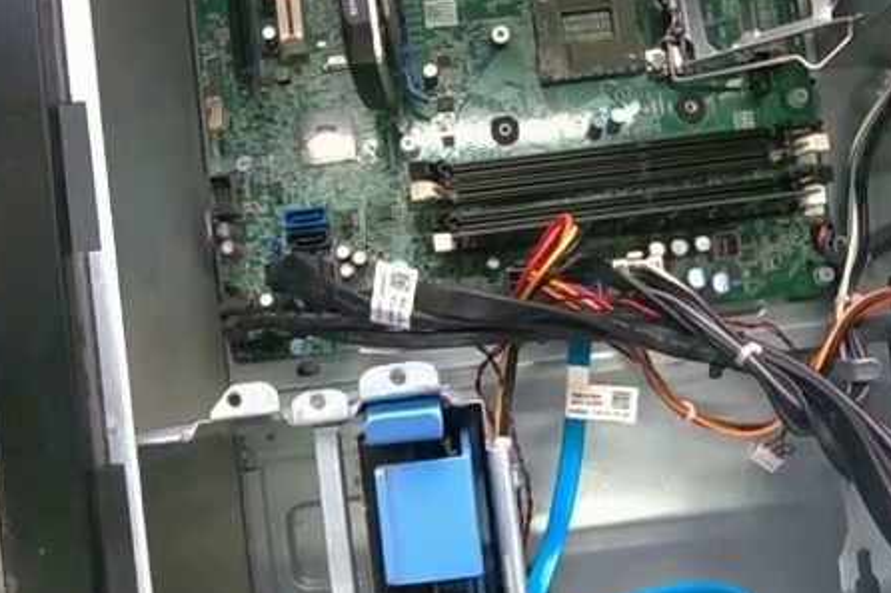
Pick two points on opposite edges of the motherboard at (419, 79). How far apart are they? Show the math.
Real span: about 24.4 cm
Opposite edges: (200, 79), (810, 79)
Span in pixels = 810 - 200 = 610 px
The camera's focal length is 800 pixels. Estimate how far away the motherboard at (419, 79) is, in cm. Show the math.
Depth = focal length * real span / span in pixels = 800 * 24.4 / 610 = 32.0 cm
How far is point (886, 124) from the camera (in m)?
0.31
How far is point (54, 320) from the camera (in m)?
0.16
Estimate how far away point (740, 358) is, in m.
0.24
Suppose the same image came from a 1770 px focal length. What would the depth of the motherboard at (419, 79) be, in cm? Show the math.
Depth = focal length * real span / span in pixels = 1770 * 24.4 / 610 = 70.8 cm
